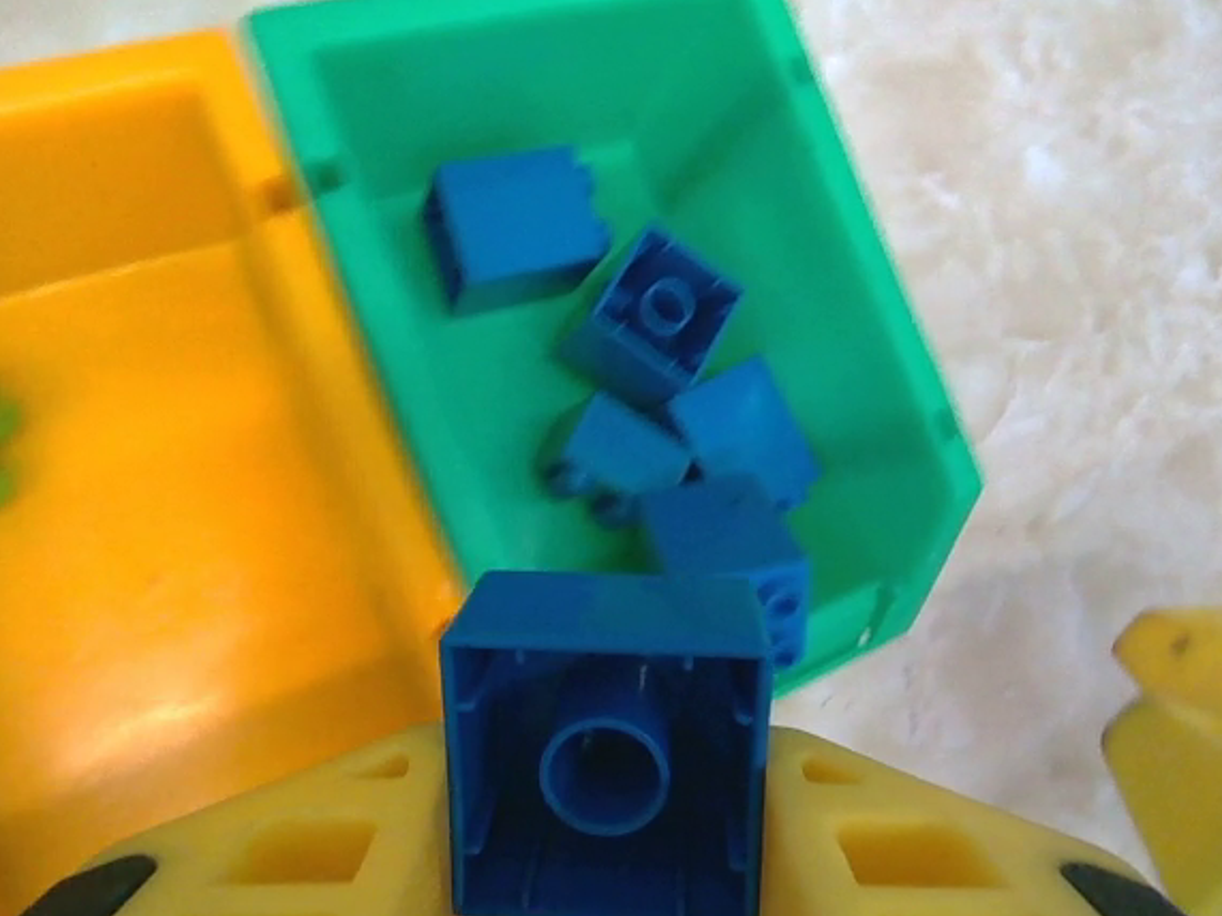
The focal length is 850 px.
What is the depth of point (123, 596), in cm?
20.6
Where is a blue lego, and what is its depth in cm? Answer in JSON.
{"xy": [604, 694], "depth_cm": 8.0}
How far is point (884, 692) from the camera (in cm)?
27.1
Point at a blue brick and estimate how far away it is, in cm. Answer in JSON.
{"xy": [643, 343], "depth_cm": 21.9}
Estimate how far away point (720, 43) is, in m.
0.201
